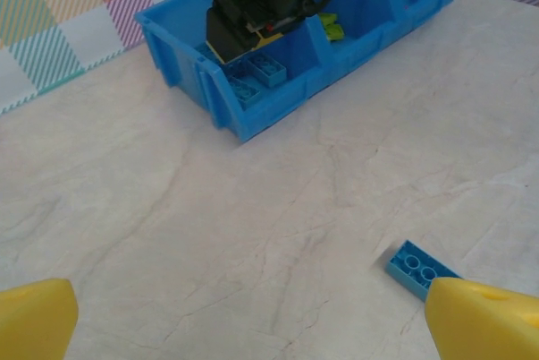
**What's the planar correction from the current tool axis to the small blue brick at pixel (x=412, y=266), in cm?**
To line the gripper up with the small blue brick at pixel (x=412, y=266) in its own frame, it should move 15.3 cm to the right and 15.6 cm down.

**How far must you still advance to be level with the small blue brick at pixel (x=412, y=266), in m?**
The gripper's remaining advance to be level with the small blue brick at pixel (x=412, y=266) is 0.182 m.

